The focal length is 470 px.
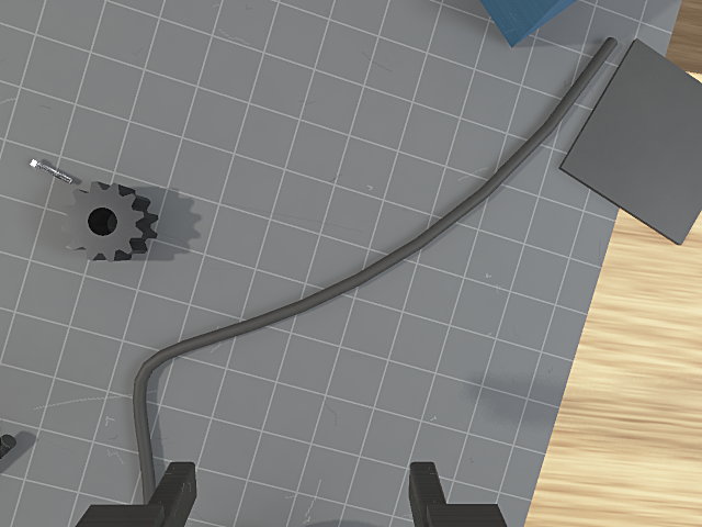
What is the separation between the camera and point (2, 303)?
237 mm

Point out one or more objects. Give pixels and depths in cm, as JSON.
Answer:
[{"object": "bolt", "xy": [54, 172], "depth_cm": 23.4}, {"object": "gear", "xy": [97, 219], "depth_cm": 22.8}, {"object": "tile", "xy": [645, 143], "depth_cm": 26.0}]

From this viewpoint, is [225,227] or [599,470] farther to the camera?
[599,470]

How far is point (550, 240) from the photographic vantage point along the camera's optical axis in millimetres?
260

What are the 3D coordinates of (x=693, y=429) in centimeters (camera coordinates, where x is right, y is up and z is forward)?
(19.7, -9.6, 27.2)

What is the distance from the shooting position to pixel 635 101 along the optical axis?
25.9 cm

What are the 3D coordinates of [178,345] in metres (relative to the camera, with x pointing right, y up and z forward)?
(-0.088, -0.041, 0.239)

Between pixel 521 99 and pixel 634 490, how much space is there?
0.753 feet

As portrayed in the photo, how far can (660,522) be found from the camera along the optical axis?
0.27 metres

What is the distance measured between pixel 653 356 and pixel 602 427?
50 millimetres

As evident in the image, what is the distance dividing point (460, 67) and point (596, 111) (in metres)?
0.08

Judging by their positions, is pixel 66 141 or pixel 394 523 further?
pixel 394 523

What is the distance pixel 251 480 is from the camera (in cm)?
25.1

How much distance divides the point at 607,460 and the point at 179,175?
0.28 metres

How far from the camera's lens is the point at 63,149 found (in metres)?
0.24

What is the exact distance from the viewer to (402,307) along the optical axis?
25.4cm

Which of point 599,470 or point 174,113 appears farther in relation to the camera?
point 599,470

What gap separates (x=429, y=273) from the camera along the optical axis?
10.04 inches
